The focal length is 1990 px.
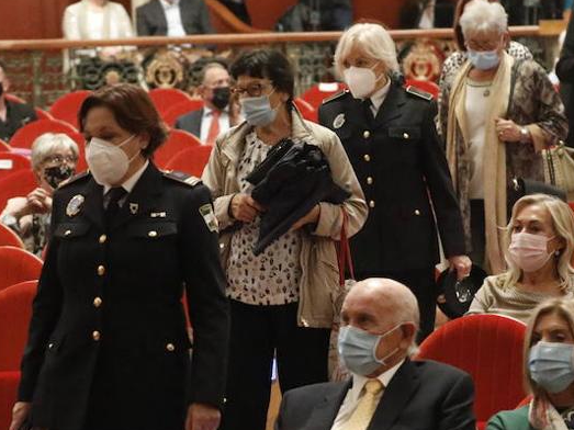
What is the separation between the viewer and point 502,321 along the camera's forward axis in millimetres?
4858

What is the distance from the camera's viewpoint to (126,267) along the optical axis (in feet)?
13.9

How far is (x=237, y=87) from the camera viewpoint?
5.25 metres

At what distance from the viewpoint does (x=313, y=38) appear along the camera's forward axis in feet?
42.5

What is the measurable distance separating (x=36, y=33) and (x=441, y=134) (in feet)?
34.8

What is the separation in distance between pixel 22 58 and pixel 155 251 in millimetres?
8889

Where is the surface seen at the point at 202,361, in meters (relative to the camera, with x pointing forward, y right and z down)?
(4.19, -0.18, 0.31)

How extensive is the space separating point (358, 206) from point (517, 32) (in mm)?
6843

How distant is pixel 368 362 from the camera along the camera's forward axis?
14.4 ft

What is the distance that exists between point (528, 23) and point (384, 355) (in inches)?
346

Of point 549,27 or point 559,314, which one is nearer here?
point 559,314

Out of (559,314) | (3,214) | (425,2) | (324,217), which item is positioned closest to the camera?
(559,314)

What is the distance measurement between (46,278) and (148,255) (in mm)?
275

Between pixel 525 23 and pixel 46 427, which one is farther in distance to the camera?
pixel 525 23

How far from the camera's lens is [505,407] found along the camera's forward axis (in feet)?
15.9

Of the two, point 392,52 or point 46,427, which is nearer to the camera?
point 46,427

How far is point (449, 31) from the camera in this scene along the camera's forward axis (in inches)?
510

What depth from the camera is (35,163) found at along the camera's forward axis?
713 centimetres

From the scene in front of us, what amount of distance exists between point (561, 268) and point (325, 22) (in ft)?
33.1

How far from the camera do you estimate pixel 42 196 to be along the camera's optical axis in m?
6.94

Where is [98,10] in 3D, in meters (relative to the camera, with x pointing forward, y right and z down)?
(14.15, -1.34, -1.45)

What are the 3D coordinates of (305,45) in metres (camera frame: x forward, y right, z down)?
(13.02, 0.12, -1.10)

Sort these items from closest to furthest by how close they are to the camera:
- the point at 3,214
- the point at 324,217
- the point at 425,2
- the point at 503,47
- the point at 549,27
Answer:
the point at 324,217
the point at 503,47
the point at 3,214
the point at 549,27
the point at 425,2
